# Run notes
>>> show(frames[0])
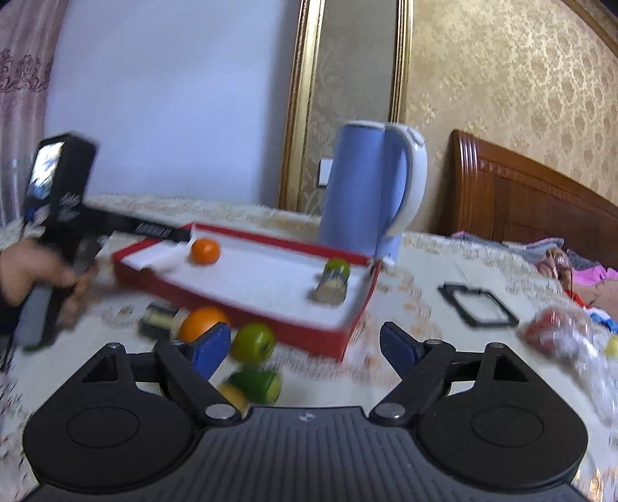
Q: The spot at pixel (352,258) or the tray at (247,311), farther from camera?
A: spot at pixel (352,258)
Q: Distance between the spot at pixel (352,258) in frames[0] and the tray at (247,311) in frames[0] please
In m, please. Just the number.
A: 0.204
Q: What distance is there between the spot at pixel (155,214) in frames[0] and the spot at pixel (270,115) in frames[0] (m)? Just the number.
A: 0.602
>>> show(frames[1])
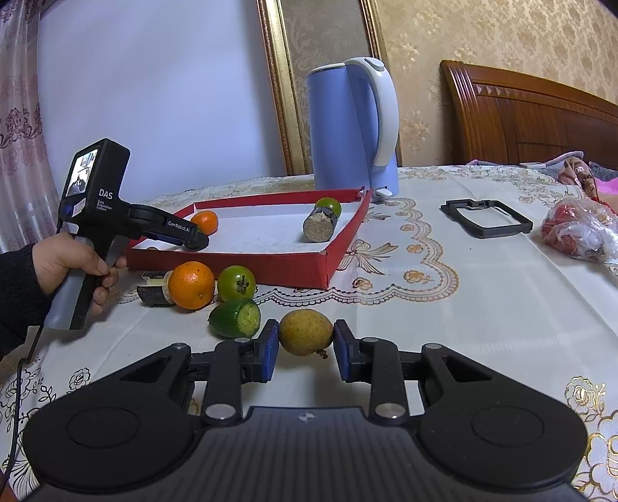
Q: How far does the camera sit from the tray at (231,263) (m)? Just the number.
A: 0.265
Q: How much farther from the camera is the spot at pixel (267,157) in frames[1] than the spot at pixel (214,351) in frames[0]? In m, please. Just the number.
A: 0.962
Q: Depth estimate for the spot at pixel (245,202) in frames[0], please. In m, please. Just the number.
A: 1.102
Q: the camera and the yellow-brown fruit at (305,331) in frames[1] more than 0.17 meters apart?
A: nope
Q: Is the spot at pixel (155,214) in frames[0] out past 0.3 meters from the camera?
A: yep
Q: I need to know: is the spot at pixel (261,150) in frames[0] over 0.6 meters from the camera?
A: yep
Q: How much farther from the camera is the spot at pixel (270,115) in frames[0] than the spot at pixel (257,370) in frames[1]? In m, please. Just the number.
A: 0.896
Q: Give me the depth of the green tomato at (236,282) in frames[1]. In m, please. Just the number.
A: 0.234
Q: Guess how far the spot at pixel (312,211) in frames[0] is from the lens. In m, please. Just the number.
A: 1.031
